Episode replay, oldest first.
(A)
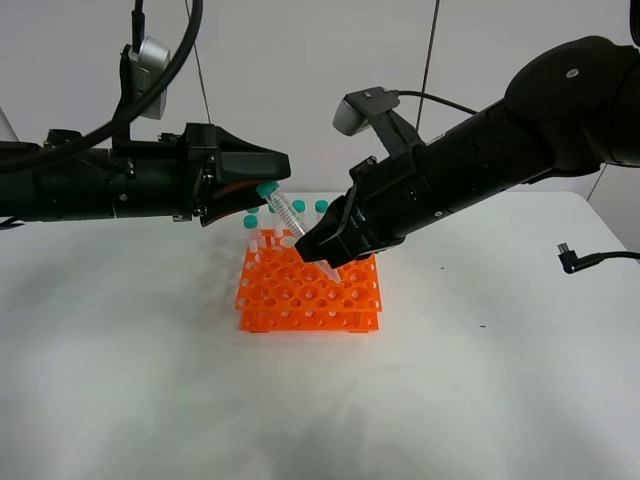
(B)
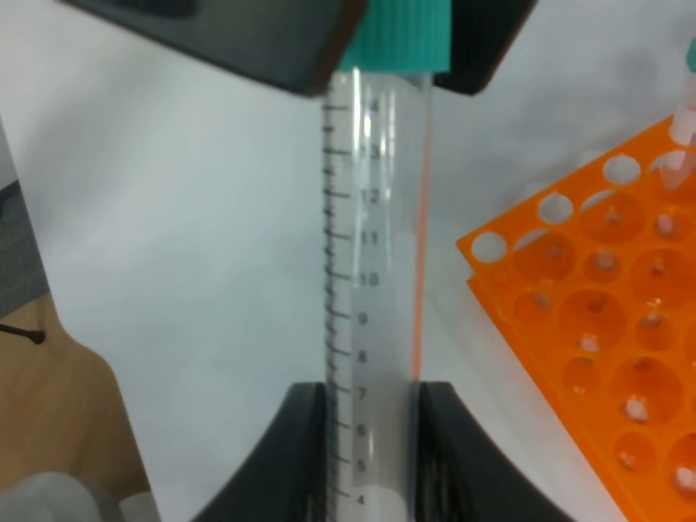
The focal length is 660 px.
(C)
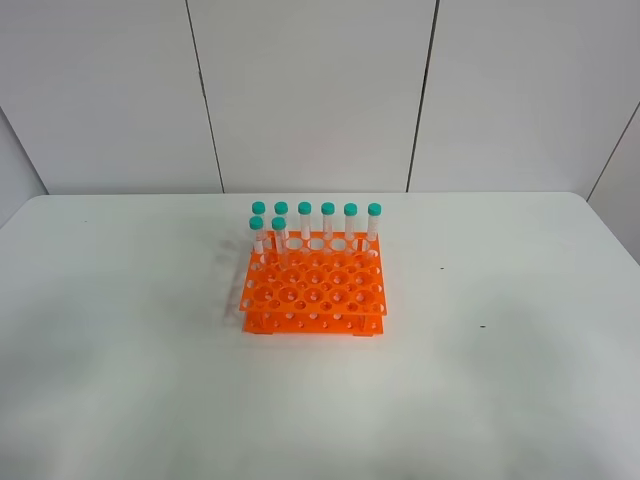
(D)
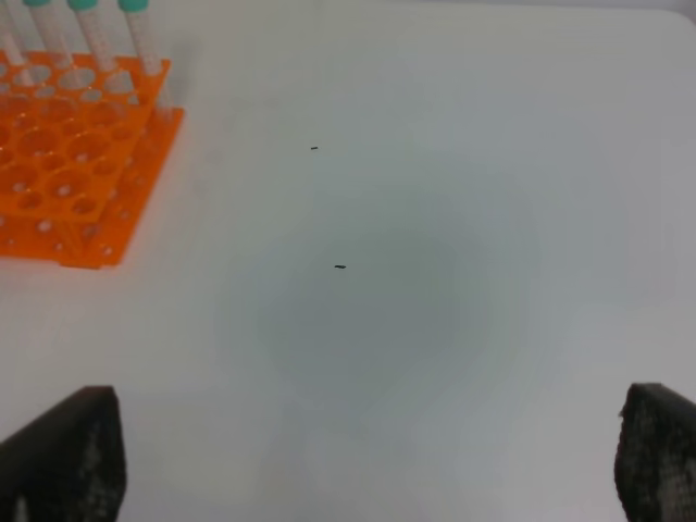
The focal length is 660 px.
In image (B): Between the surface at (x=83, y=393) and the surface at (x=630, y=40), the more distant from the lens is the surface at (x=83, y=393).
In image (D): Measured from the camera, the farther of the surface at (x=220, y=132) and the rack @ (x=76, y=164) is the surface at (x=220, y=132).
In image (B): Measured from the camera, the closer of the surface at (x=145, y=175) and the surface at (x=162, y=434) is the surface at (x=162, y=434).
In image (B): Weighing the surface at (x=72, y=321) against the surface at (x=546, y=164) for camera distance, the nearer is the surface at (x=546, y=164).
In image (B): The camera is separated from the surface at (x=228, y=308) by 38.3 cm.
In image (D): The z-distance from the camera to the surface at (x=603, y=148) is 54.3 cm.
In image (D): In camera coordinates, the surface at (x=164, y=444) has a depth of 39.0 cm.
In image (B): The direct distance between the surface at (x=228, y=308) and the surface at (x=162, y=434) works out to 7.8 cm.
